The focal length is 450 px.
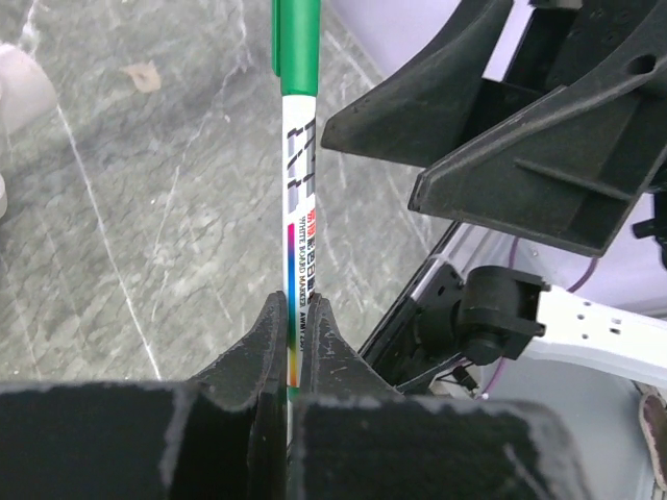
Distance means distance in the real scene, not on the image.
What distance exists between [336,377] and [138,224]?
1.194 ft

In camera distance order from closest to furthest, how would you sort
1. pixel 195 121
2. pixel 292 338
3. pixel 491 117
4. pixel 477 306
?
pixel 292 338 → pixel 491 117 → pixel 477 306 → pixel 195 121

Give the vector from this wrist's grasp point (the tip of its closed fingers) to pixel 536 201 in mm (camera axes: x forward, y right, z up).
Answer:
(12, 81, 36)

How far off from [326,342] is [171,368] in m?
0.319

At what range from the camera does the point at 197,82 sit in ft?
1.547

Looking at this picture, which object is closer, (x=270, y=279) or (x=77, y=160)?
(x=77, y=160)

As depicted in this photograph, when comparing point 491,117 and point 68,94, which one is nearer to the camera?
point 491,117

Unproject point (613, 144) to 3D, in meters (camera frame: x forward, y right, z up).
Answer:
(0.161, 0.099, 0.038)

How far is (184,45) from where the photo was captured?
18.75 inches

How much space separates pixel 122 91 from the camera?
422 millimetres

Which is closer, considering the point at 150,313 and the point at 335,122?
the point at 335,122

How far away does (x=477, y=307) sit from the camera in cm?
42.8

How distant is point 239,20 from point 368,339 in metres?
0.401

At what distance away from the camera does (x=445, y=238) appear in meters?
0.621

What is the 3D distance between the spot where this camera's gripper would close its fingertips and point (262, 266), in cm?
31.0

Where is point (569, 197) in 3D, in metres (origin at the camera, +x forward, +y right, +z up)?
(0.167, 0.087, 0.019)

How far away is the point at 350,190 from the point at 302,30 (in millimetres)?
426

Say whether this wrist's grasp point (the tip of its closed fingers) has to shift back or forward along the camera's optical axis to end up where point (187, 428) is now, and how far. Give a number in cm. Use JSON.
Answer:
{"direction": "back", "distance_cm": 10.9}

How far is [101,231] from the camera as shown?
14.84 inches

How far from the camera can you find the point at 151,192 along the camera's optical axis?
1.349 ft

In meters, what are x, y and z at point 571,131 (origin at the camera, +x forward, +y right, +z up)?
(0.152, 0.080, 0.040)

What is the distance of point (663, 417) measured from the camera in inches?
30.92

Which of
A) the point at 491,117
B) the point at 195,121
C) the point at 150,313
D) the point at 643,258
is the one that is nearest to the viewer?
the point at 491,117

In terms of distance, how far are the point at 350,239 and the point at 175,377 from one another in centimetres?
24.6

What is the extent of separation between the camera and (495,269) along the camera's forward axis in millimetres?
446

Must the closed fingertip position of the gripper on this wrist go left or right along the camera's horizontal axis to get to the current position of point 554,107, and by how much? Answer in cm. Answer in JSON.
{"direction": "right", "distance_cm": 8.0}

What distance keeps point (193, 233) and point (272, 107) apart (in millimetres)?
187
